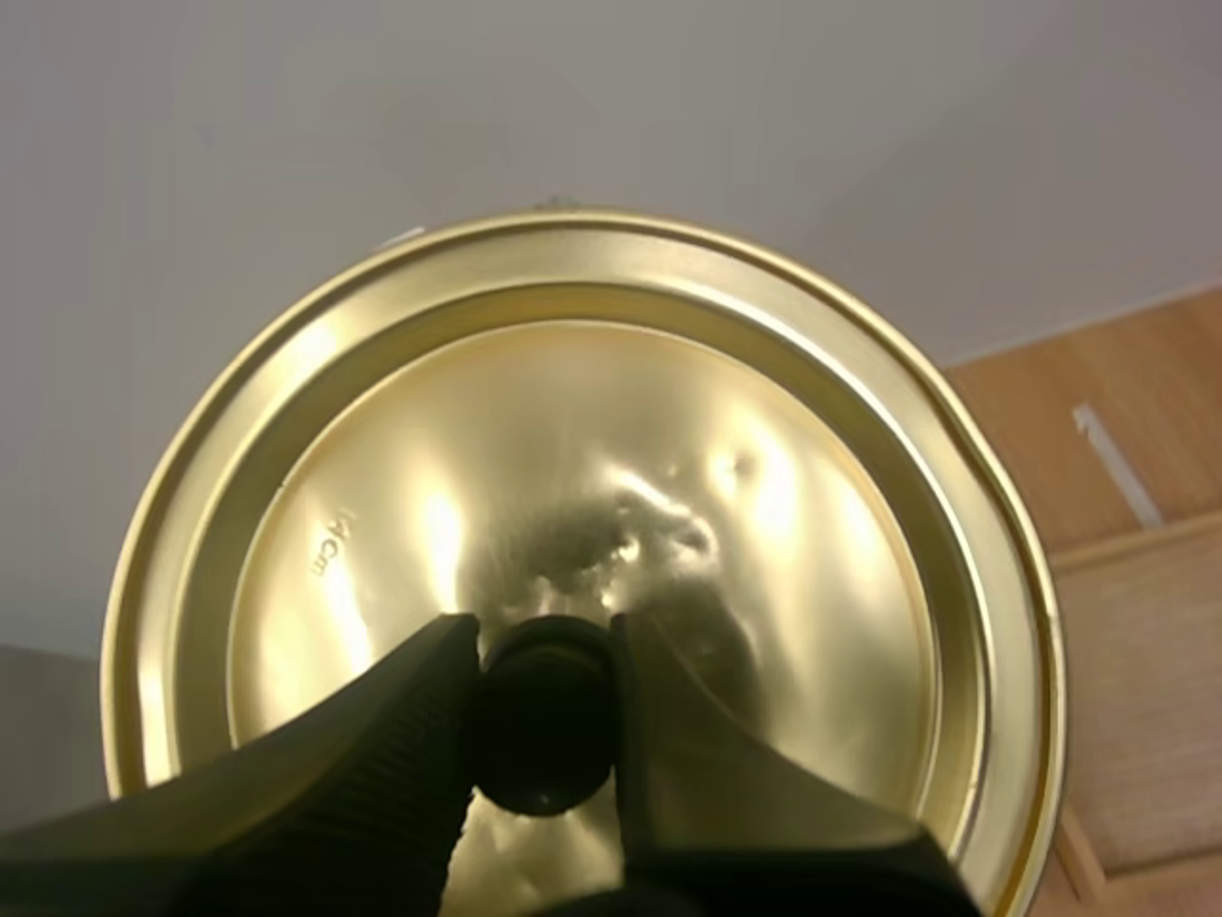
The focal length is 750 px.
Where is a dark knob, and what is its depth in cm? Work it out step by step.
Position in the image: (543, 726)
Edges: (542, 618), (542, 816)
Apparent size = 816 − 618 = 198 px
Actual size ≈ 3.1 cm
Depth = focal length × actual size ÷ apparent size = 750 × 3.1 ÷ 198 = 11.7 cm
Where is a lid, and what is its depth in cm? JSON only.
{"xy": [669, 438], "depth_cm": 14.1}
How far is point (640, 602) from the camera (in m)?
0.139
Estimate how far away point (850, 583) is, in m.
0.138
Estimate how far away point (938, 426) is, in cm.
12.9
